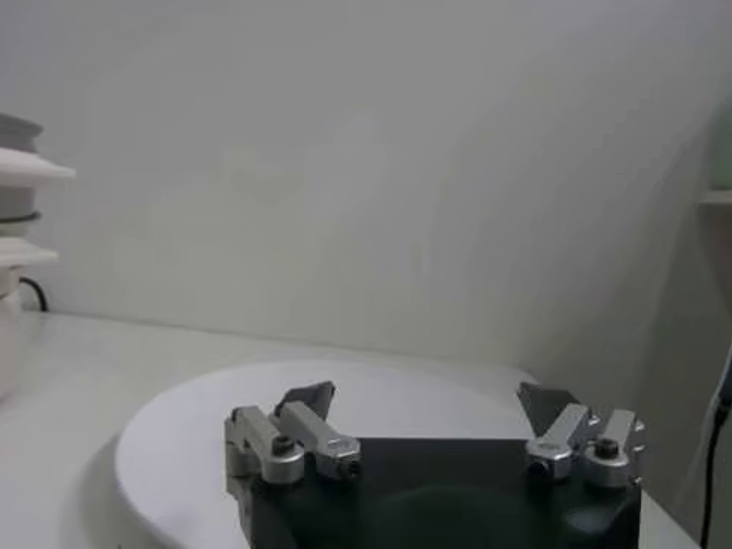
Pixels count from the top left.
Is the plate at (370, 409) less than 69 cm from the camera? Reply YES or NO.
YES
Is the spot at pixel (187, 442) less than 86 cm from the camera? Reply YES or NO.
YES
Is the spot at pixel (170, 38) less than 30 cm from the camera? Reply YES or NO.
NO
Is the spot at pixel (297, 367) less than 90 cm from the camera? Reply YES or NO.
YES
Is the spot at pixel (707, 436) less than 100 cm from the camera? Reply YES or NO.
YES
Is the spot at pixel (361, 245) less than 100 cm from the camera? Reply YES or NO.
YES
